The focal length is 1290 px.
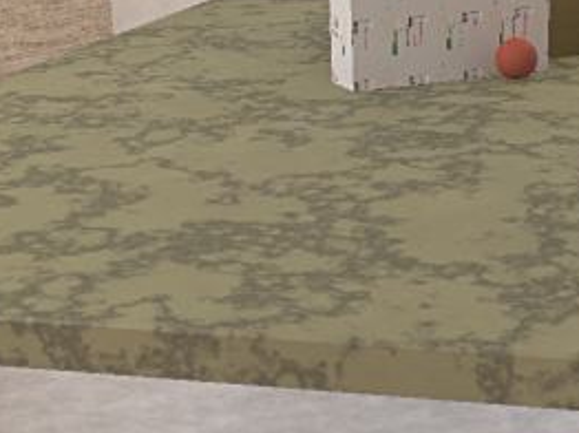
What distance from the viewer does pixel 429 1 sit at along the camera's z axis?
1260 mm

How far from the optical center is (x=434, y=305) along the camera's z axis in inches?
27.47

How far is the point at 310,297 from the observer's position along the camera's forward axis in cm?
72.0

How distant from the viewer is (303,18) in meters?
1.744

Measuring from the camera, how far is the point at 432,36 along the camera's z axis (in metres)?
1.271

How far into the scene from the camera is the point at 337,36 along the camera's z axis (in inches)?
50.40

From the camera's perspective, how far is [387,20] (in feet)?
4.104

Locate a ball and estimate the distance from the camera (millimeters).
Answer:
(516, 58), 1262 millimeters
